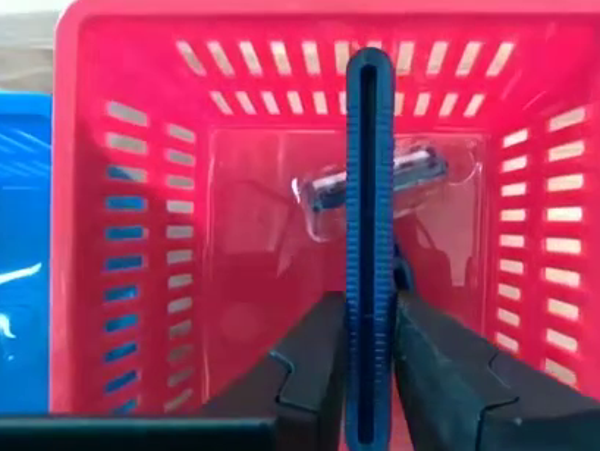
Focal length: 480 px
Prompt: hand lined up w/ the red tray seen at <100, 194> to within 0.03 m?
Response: no

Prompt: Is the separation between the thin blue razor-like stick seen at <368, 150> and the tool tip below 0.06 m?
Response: yes

